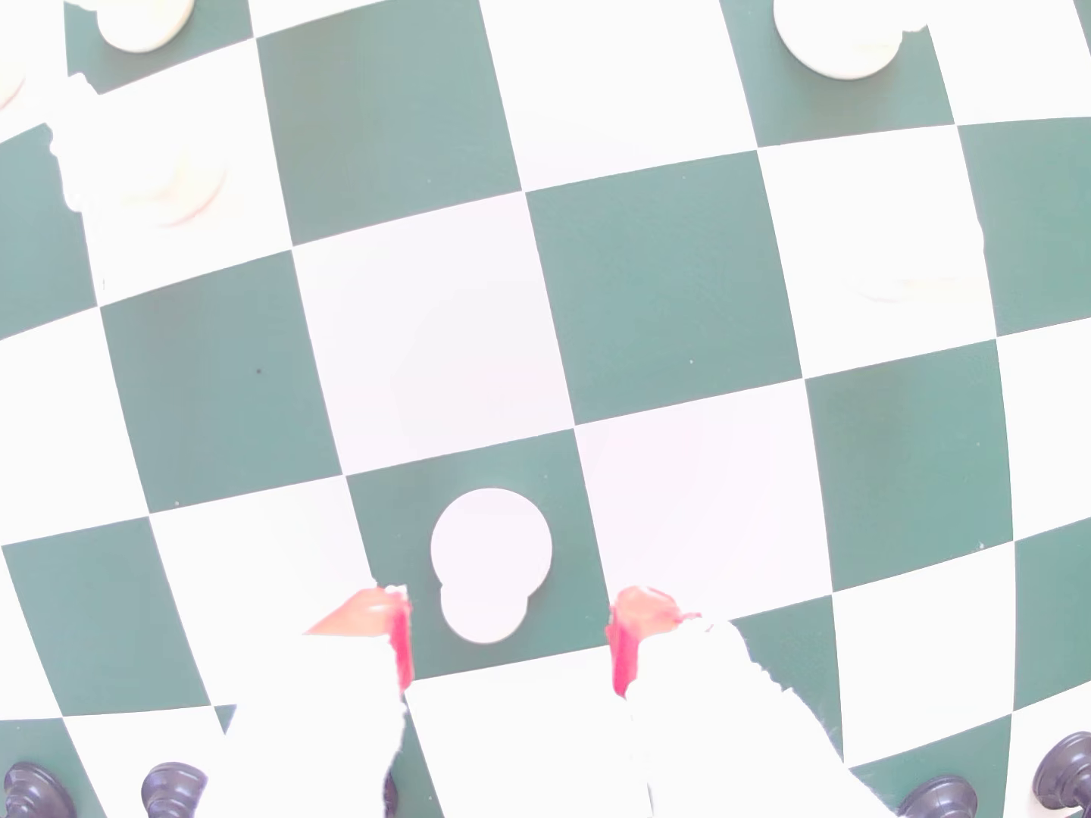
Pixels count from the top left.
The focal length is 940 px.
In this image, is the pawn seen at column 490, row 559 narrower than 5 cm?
Yes
